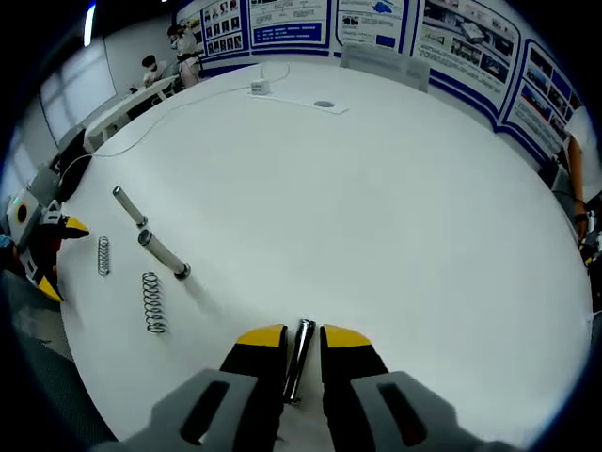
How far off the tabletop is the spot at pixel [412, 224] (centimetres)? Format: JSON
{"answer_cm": 0.0}
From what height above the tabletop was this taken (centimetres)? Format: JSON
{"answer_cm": 14.1}
